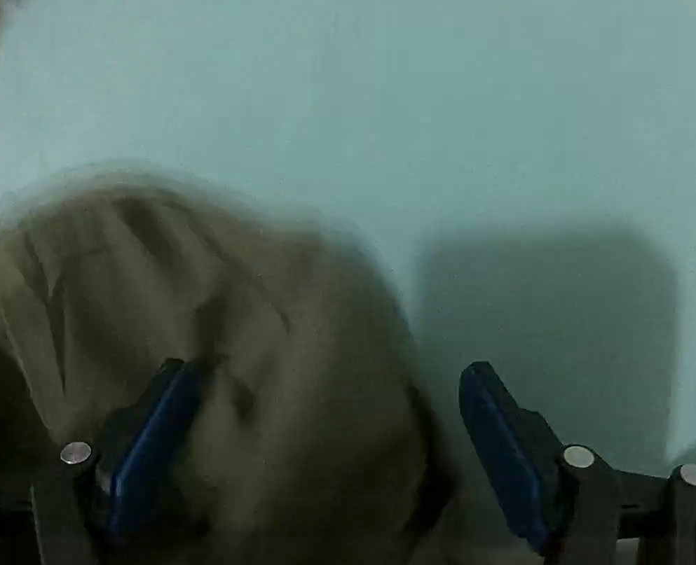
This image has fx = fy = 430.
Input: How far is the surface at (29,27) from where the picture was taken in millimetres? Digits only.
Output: 437
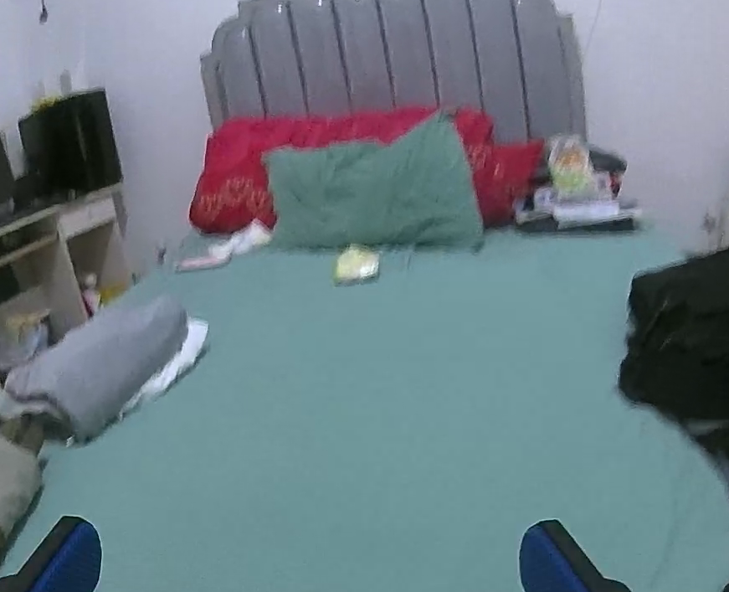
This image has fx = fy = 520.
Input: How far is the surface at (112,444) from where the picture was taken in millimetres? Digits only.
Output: 623
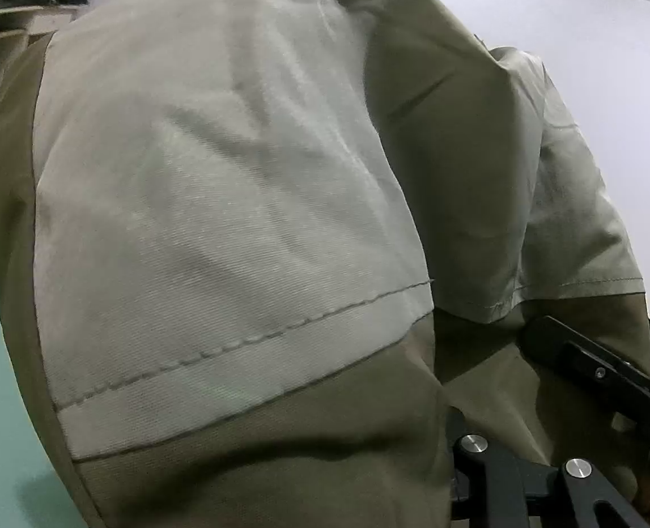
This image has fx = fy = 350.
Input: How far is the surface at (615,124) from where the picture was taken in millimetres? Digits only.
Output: 1616
